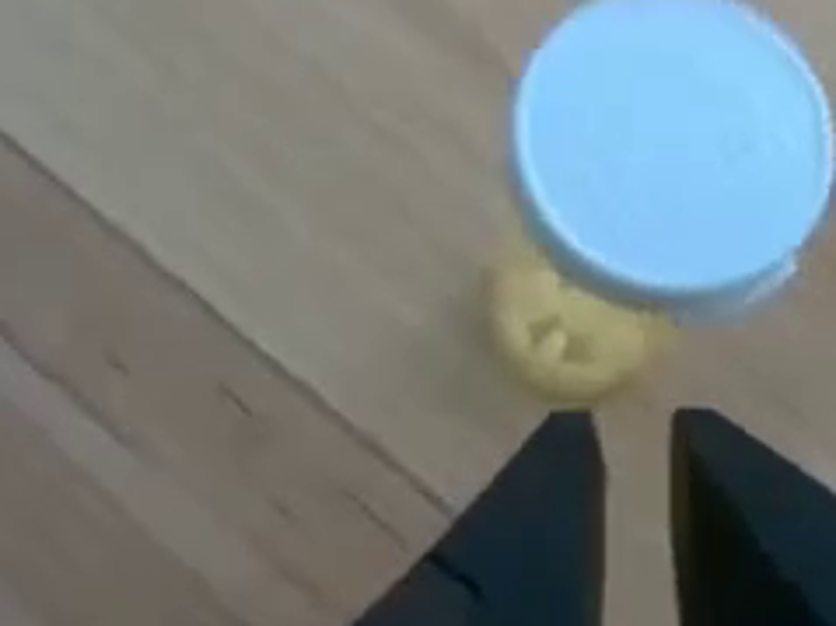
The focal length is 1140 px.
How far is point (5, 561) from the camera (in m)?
0.27
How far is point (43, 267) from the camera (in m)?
0.29
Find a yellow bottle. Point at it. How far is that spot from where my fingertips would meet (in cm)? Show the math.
Where the fingertips would meet: pixel (655, 454), depth ≈ 10.9 cm
Yellow bottle: pixel (669, 155), depth ≈ 9.0 cm
Forward = object depth - fingertip depth = 9.0 - 10.9 = -1.9 cm
Right of the fingertips ≈ -0.1 cm
Down from the fingertips ≈ -2.7 cm
Straight-line distance = √(forward² + right² + down²) = √((-1.9)² + (-0.1)² + (-2.7)²) = 3.3 cm
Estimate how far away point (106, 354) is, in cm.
28.6
